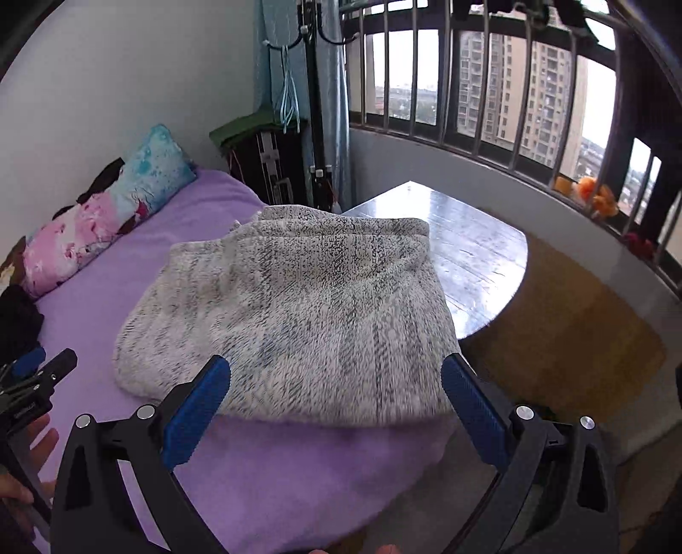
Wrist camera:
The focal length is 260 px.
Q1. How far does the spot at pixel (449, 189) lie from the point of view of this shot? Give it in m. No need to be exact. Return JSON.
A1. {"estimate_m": 0.75}

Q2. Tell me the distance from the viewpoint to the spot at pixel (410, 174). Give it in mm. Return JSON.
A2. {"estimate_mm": 853}

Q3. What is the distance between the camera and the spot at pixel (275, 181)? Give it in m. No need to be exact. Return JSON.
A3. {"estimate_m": 0.98}

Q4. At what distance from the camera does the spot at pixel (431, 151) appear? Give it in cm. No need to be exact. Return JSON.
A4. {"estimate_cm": 73}

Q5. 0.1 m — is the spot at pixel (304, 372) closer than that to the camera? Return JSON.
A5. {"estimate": false}

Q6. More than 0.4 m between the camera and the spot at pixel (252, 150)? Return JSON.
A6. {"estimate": true}

